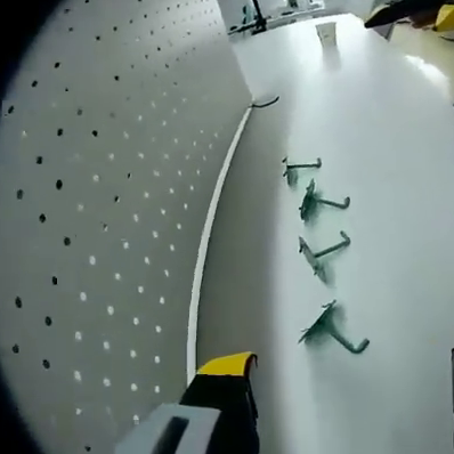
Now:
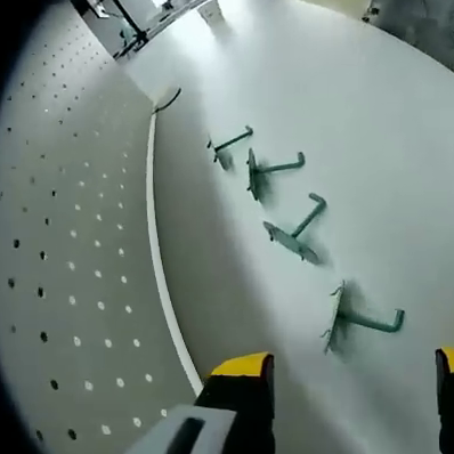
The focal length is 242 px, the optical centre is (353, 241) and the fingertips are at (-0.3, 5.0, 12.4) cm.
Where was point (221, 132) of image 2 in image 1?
[297, 154]
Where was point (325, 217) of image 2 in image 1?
[345, 251]
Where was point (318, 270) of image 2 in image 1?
[322, 286]
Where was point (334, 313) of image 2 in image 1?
[317, 319]
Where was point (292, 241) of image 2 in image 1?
[313, 259]
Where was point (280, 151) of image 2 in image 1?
[334, 189]
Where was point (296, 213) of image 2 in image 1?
[325, 241]
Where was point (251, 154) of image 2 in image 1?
[312, 183]
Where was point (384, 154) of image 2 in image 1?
[409, 222]
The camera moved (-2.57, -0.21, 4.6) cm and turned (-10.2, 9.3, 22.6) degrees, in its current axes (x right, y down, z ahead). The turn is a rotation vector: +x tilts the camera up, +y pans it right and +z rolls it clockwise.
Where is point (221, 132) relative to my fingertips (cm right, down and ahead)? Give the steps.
Same point in image 1: (297, 154)
Lens distortion: too large to triangulate
Depth ≈ 20.8 cm
Right of the camera ≈ -13.8 cm
Down from the camera ≈ -11.4 cm
From the fingertips = (right, down, depth) − fingertips = (-13.8, -11.4, 20.8) − (-0.3, 5.0, 12.4) = (-13.5, -16.4, 8.4) cm
If I closed now, would that point be between the fingertips? no
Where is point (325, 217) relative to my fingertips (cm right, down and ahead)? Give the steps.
Same point in image 1: (345, 251)
Lens distortion: small
Without the rotation = (345, 251) rotated by (10.2, -9.3, -22.6) degrees = (302, 219)
Parallax in x = 302 − 325 = -23 px
Pixels from centre = 302 − 353 = -51 px
Depth = (focal length × move right − pixels from centre × move ahead) ÷ parallax = (242 × (-2.57) − (-51) × 4.6) ÷ (-23) = (-621.94 − (-234.6)) ÷ (-23) = -387.34 ÷ (-23) = 16.8 cm
Right of the camera = (x − centre x) × depth ÷ focal length = (325 − 353) × 16.8 ÷ 242 = -1.9 cm
Down from the camera = (y − centre y) × depth ÷ focal length = (217 − 241) × 16.8 ÷ 242 = -1.7 cm
From the fingertips = (right, down, depth) − fingertips = (-1.9, -1.7, 16.8) − (-0.3, 5.0, 12.4) = (-1.6, -6.7, 4.4) cm
If I closed now, would that point be between the fingertips? no
